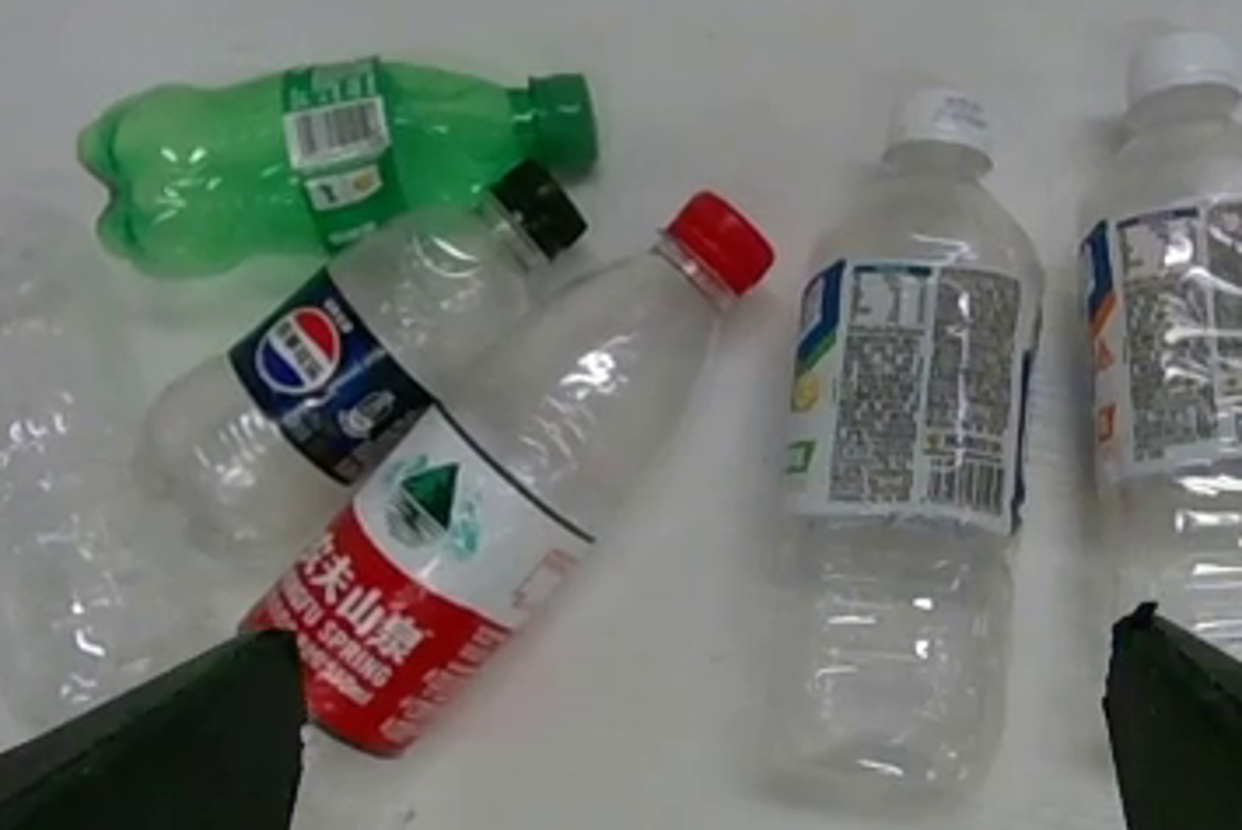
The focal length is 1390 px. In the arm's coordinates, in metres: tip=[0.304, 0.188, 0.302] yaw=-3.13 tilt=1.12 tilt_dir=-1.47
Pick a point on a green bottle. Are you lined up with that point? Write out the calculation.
Green bottle: pixel (292, 162)
Spot straight below the gripper: (899, 749)
Offset right in the picture ~ -0.175 m
Offset up in the picture ~ 0.176 m
Picture right, in the arm's axes = (cos(yaw), sin(yaw)) = (cos(-3.13), sin(-3.13)) = (-1.000, -0.012)
Picture up, in the arm's axes = (-sin(yaw), cos(yaw)) = (0.012, -1.000)
Move = offset right * picture right + offset up * picture up = -0.175 * (-1.000, -0.012) + 0.176 * (0.012, -1.000) = (0.177, -0.174) m
Target = tip + move = (0.304, 0.188) + (0.177, -0.174) = (0.481, 0.014) m
Distance to move = sqrt(0.177**2 + (-0.174)**2) = 0.248 m
Lined up (within 0.02 m)? 0.248 >= 0.02, so no
